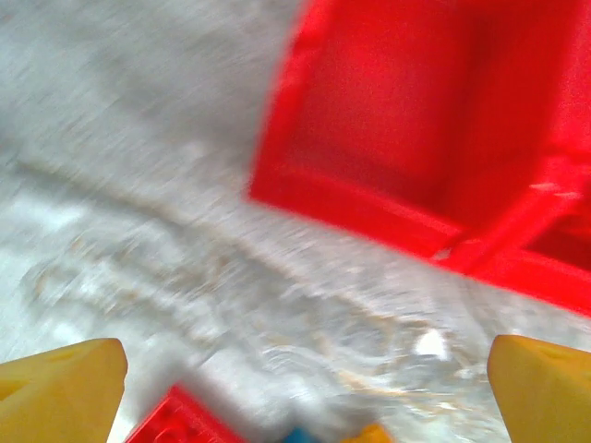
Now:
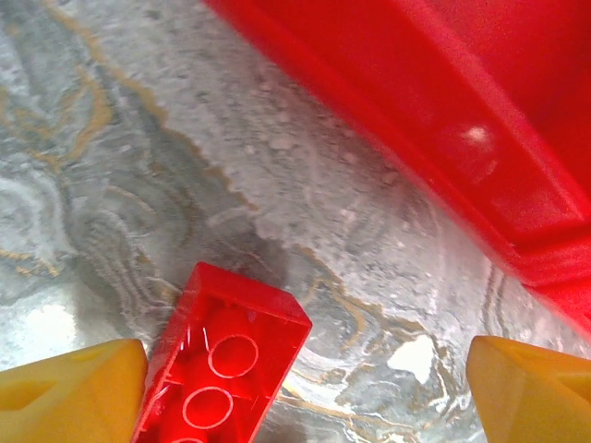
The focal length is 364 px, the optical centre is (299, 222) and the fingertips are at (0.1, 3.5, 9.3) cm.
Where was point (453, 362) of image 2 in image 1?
[461, 341]
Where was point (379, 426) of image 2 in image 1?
[429, 398]
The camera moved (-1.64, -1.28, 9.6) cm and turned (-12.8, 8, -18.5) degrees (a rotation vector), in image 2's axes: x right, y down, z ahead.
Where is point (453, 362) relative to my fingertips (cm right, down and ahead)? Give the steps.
Same point in image 1: (461, 341)
Lens distortion: small
Without the rotation = (461, 341) rotated by (12.8, -8, 18.5) degrees = (368, 286)
Disparity in x = 368 − 453 = -85 px
Pixels from centre = 368 − 299 = 69 px
Depth = (focal length × move right − pixels from centre × move ahead) / disparity = (364 × (-1.64) − 69 × 9.6) / (-85) = (-596.96 − 662.4) / (-85) = -1259.36 / (-85) = 14.8 cm
Right of the camera = (x − centre x) × depth / focal length = (453 − 299) × 14.8 / 364 = 6.3 cm
Down from the camera = (y − centre y) × depth / focal length = (362 − 222) × 14.8 / 364 = 5.7 cm
Offset = (right, down, depth) − fingertips = (6.3, 5.7, 14.8) − (0.1, 3.5, 9.3) = (6.2, 2.2, 5.5) cm
Would the fingertips close on that exact spot? no
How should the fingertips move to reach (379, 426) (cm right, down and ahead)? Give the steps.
Same point in image 1: (429, 398)
Lens distortion: small
Without the rotation = (429, 398) rotated by (12.8, -8, 18.5) degrees = (324, 324)
Disparity in y = 324 − 426 = -102 px
Pixels from centre = 324 − 222 = 102 px
Depth = (focal length × move down − pixels from centre × move ahead) / disparity = (364 × (-1.28) − 102 × 9.6) / (-102) = (-465.92 − 979.2) / (-102) = -1445.12 / (-102) = 14.2 cm
Right of the camera = (x − centre x) × depth / focal length = (379 − 299) × 14.2 / 364 = 3.1 cm
Down from the camera = (y − centre y) × depth / focal length = (426 − 222) × 14.2 / 364 = 8.0 cm
Offset = (right, down, depth) − fingertips = (3.1, 8.0, 14.2) − (0.1, 3.5, 9.3) = (3.0, 4.5, 4.9) cm
Would the fingertips close on that exact spot? no
